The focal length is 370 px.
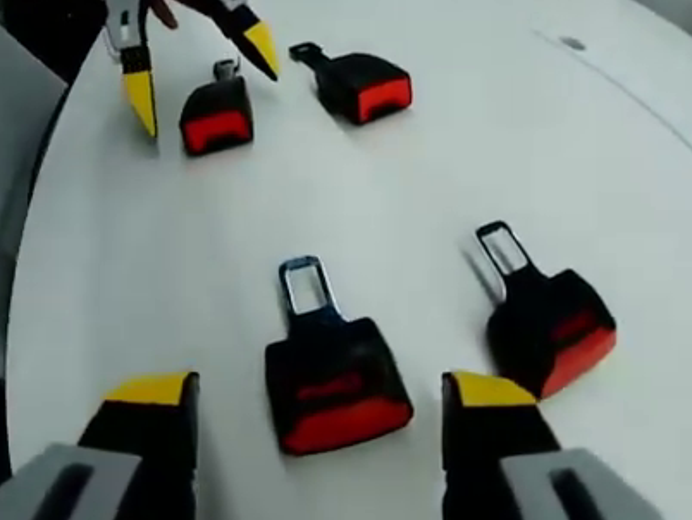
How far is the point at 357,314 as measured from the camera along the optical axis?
0.535ft

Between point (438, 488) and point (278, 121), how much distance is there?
0.24m

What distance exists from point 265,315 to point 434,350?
0.08 meters

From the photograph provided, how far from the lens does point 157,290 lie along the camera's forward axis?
0.575 feet

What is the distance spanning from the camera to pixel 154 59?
1.174 ft

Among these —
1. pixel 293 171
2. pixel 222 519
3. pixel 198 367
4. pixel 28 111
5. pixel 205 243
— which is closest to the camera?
pixel 222 519

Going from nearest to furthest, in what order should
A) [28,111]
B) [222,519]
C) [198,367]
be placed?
[222,519] → [198,367] → [28,111]

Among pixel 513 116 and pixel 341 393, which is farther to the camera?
pixel 513 116

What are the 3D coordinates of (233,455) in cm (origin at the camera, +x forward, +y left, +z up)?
(13.0, 4.4, -8.2)

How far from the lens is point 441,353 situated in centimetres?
15.0

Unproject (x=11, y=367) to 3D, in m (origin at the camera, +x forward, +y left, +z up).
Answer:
(0.146, 0.202, -0.077)

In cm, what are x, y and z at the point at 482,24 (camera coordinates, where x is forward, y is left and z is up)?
(33.7, -16.9, 26.5)

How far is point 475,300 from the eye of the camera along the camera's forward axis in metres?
0.16

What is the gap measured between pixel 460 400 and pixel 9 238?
353 millimetres

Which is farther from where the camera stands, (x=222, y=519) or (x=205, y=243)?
(x=205, y=243)

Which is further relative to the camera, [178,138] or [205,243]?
[178,138]

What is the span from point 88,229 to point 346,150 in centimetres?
18.5

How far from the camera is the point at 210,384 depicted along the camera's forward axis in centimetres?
14.7

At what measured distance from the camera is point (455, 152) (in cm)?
21.7

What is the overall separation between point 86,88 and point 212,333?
0.41 m

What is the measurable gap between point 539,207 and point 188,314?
199 millimetres

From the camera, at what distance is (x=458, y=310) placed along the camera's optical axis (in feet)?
0.53

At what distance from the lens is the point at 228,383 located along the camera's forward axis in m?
0.15
